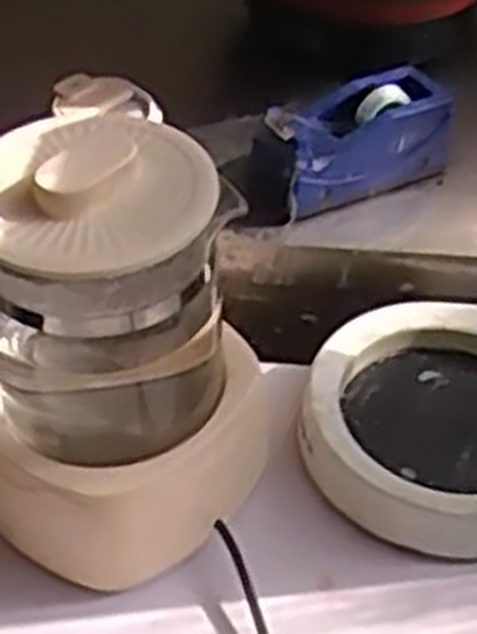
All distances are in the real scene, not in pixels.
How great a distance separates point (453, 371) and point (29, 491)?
0.318 meters

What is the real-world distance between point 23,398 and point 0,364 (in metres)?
0.023

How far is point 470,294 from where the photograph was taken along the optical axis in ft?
2.704

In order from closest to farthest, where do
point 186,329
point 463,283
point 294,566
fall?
point 186,329, point 294,566, point 463,283

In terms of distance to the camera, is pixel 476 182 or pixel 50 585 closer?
pixel 50 585

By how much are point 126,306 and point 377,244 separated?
0.312m

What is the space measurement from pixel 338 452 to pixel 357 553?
6.4 centimetres

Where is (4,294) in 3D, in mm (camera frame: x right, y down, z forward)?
(-113, -12, 546)

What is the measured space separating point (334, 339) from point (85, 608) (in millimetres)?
244

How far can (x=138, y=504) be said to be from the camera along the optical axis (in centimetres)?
60.6

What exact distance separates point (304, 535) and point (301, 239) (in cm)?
22.4

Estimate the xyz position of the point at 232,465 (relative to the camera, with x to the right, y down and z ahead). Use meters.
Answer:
(-0.003, 0.089, 0.667)

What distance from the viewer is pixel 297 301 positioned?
2.776ft

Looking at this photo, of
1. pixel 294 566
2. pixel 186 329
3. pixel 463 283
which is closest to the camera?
pixel 186 329

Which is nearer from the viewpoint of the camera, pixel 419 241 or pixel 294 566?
pixel 294 566

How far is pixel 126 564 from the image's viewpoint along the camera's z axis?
65.0cm

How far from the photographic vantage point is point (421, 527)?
658mm

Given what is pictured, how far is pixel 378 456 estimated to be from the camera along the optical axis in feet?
2.322

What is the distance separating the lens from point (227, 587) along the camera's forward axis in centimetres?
65.9

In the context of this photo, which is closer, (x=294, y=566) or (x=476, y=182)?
(x=294, y=566)

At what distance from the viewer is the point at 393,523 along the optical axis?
2.195 ft

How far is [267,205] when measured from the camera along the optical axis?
0.816 m

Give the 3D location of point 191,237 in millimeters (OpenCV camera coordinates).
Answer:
(-22, -39, 535)
